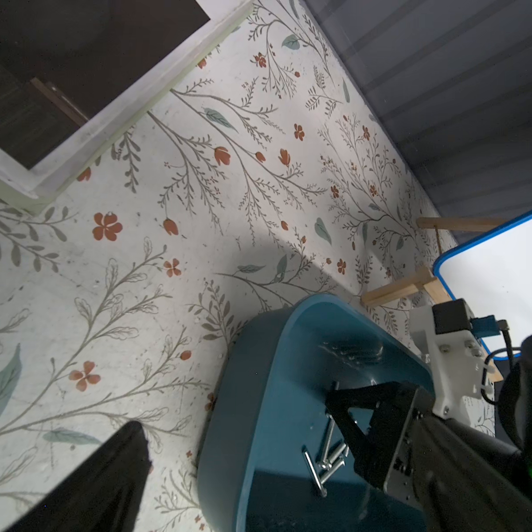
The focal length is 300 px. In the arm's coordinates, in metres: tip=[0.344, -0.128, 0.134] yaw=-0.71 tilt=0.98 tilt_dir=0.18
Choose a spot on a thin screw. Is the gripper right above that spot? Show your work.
Thin screw: at (323, 492)
Where the gripper would land: (144, 391)
Offset right in the picture ≈ 0.154 m
Offset up in the picture ≈ -0.089 m
Picture right, in the arm's axes = (cos(yaw), sin(yaw)) = (cos(-0.71), sin(-0.71)) = (0.758, -0.652)
Picture up, in the arm's axes = (-sin(yaw), cos(yaw)) = (0.652, 0.758)
Move = offset right × picture right + offset up × picture up = 0.154 × (0.758, -0.652) + (-0.089) × (0.652, 0.758) = (0.059, -0.168) m
New position = tip + move = (0.344, -0.128) + (0.059, -0.168) = (0.403, -0.296) m
Length of the move = √(0.059² + (-0.168)²) = 0.178 m
Lined up (within 0.02 m)? 0.178 ≥ 0.02, so no
